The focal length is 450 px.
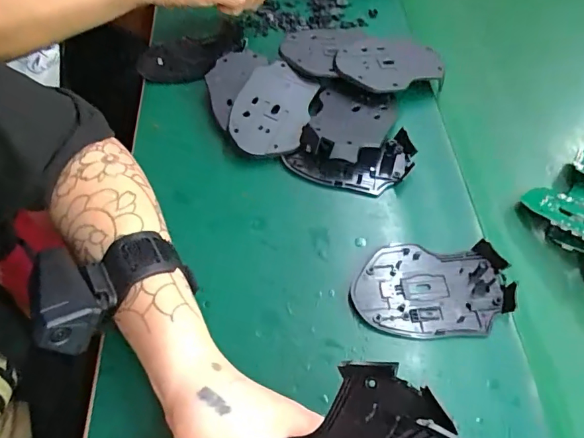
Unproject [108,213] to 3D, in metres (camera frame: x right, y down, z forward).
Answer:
(-0.125, -0.004, 0.306)

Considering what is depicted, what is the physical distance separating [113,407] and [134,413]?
16 mm

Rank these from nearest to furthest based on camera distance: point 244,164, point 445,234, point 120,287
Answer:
point 120,287 < point 445,234 < point 244,164

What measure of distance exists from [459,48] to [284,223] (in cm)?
75.8

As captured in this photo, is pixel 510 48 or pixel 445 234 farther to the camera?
pixel 510 48

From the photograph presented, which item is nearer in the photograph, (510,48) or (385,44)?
(385,44)

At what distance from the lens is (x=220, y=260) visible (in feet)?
1.166

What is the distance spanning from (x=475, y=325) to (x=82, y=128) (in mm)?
321

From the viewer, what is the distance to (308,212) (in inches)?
14.98

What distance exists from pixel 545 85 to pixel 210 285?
102.0cm

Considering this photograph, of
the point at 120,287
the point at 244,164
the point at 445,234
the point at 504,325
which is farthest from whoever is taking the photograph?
the point at 244,164

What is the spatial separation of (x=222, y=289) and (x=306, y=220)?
90 mm

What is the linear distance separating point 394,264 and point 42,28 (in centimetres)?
40.2

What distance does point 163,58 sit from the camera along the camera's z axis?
1.611 ft

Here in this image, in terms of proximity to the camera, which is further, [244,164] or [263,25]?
[263,25]

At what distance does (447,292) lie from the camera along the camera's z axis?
0.337m

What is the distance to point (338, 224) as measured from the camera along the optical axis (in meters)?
0.371

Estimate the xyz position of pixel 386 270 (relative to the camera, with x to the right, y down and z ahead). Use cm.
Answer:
(7.2, 4.0, 34.4)

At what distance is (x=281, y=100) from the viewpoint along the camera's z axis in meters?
0.426

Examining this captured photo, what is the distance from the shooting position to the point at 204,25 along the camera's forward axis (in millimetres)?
505

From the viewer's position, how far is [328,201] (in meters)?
0.387

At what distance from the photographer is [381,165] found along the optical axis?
0.396 meters

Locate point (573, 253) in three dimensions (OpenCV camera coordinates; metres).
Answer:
(0.229, 0.028, 0.364)
